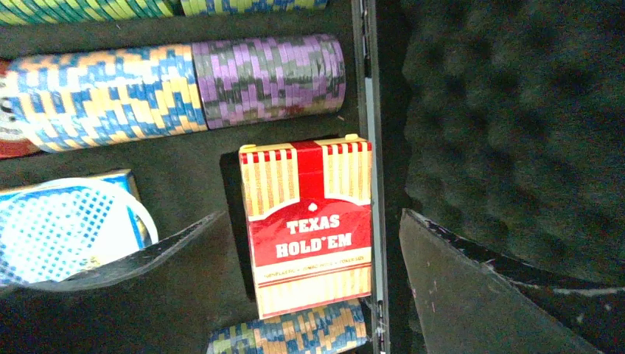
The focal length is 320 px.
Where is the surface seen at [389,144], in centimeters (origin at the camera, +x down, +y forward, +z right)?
(-1.9, 17.7, 4.2)

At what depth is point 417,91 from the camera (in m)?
0.17

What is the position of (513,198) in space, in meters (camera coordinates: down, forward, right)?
(0.009, 0.142, 0.089)

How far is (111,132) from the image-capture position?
13.3 centimetres

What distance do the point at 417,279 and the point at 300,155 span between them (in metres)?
0.07

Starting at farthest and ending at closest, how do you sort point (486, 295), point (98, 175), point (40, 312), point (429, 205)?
point (429, 205)
point (98, 175)
point (486, 295)
point (40, 312)

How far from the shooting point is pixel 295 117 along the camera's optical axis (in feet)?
0.55

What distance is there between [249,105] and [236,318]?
0.408 feet

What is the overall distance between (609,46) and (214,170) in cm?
16.2

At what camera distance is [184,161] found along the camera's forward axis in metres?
0.15

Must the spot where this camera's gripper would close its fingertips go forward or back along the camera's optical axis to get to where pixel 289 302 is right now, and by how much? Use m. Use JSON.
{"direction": "forward", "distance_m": 0.023}

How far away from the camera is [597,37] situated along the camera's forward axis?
0.340ft

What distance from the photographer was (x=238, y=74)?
0.14m

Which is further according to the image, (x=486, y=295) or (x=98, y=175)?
(x=98, y=175)

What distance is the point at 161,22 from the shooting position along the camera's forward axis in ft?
0.45

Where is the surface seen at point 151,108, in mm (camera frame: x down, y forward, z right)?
(-29, 130, -68)

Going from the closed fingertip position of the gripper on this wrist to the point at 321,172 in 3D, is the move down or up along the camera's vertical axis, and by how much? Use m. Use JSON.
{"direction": "up", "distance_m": 0.020}

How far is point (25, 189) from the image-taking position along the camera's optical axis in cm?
13.1

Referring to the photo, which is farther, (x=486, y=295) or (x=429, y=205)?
(x=429, y=205)

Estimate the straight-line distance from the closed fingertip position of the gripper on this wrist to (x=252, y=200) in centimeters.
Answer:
3.1

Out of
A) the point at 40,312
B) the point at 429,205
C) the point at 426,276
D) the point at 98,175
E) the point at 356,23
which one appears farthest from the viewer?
the point at 429,205

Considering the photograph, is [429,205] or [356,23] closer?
[356,23]

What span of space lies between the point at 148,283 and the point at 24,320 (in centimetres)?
2.8

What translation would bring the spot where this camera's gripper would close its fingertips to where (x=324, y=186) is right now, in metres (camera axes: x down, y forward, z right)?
(-0.013, 0.011, 0.005)

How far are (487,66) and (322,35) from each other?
0.250ft

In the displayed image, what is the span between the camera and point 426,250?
11.0 cm

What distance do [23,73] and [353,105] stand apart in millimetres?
142
